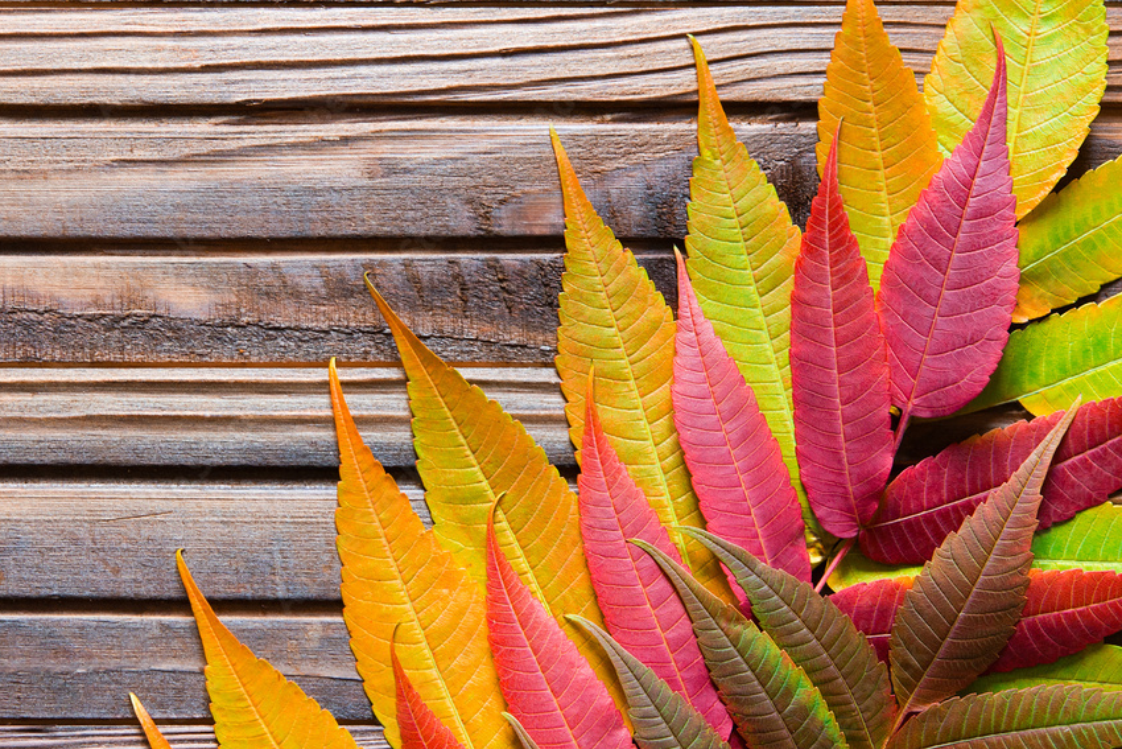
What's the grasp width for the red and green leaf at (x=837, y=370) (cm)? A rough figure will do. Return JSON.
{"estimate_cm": 2}
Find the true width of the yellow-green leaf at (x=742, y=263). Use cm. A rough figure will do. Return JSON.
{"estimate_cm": 2}
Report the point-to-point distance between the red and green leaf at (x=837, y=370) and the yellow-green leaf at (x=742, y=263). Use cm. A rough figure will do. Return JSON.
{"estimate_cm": 3}
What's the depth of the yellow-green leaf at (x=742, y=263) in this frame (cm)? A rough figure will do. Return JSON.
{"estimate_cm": 25}
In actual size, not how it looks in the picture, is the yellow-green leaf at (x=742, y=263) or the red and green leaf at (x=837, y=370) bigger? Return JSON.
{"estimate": "yellow-green leaf"}
